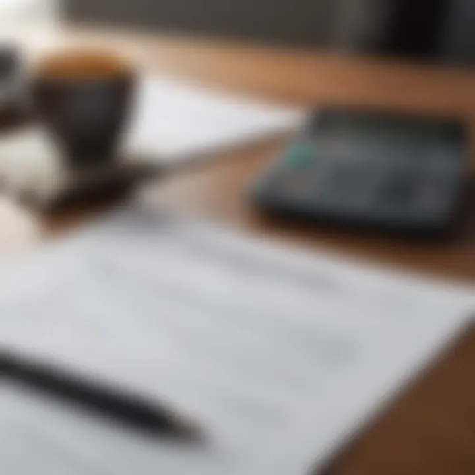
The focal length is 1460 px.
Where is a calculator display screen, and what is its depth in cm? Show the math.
Location: (390, 126)
Edges: (320, 120), (462, 133)
Span in pixels = √((462 − 320)² + (133 − 120)²) = 143 px
Actual span ≈ 8.9 cm
Distance from the camera = focal length × actual span / span in pixels = 1460 × 8.9 / 143 = 90.9 cm
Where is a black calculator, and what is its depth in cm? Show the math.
Location: (370, 173)
Edges: (259, 177), (467, 169)
Span in pixels = √((467 − 259)² + (177 − 169)²) = 208 px
Actual span ≈ 12.0 cm
Distance from the camera = focal length × actual span / span in pixels = 1460 × 12.0 / 208 = 84.2 cm
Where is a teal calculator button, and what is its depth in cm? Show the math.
Location: (299, 155)
Edges: (284, 162), (313, 148)
Span in pixels = √((313 − 284)² + (162 − 148)²) = 32 px
Actual span ≈ 2.0 cm
Distance from the camera = focal length × actual span / span in pixels = 1460 × 2.0 / 32 = 91.2 cm
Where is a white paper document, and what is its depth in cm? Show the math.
Location: (199, 121)
Edges: (132, 121), (303, 119)
Span in pixels = √((303 − 132)² + (121 − 119)²) = 171 px
Actual span ≈ 11.5 cm
Distance from the camera = focal length × actual span / span in pixels = 1460 × 11.5 / 171 = 98.2 cm
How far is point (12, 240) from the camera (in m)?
0.784
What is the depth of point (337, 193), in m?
0.815
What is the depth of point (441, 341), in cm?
68.4
